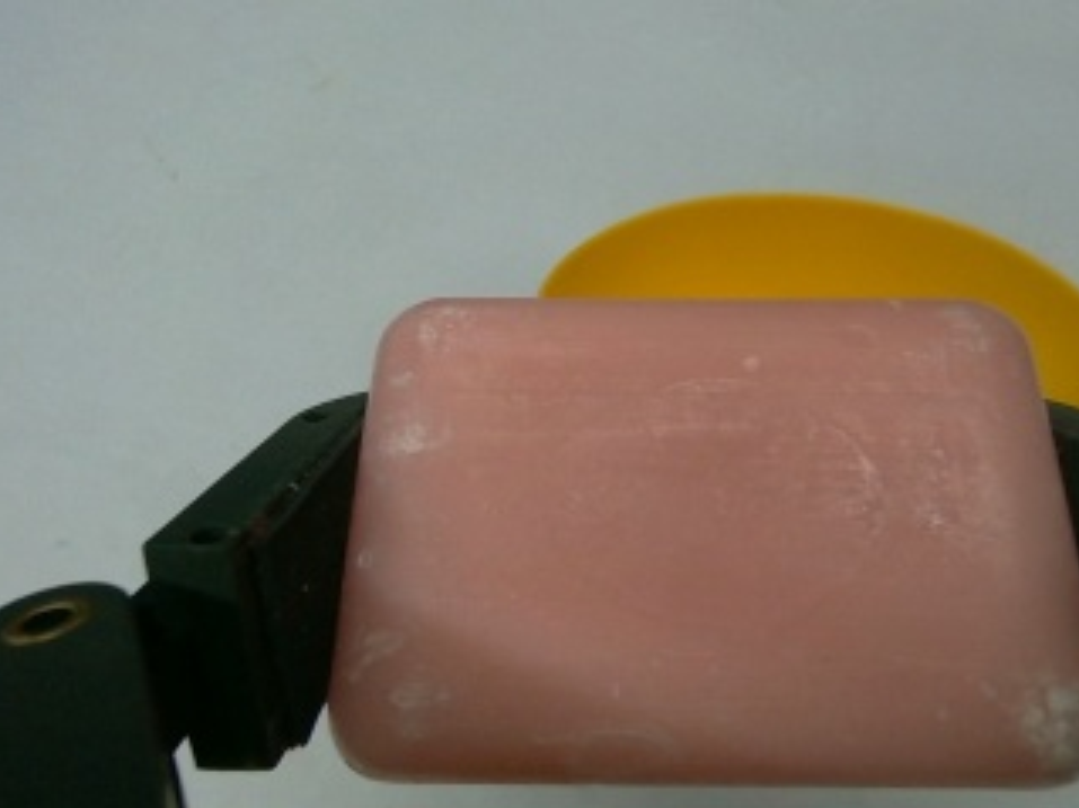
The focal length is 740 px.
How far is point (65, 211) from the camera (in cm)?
29.7
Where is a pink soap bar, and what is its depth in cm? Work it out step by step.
Position in the image: (715, 576)
Edges: (350, 542), (1070, 542)
Apparent size = 1070 - 350 = 720 px
Actual size ≈ 7.2 cm
Distance from the camera = focal length * actual size / apparent size = 740 * 7.2 / 720 = 7.4 cm
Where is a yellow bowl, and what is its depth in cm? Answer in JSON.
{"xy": [739, 245], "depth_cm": 18.5}
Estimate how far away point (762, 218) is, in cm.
18.1
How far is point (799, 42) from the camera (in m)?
0.281
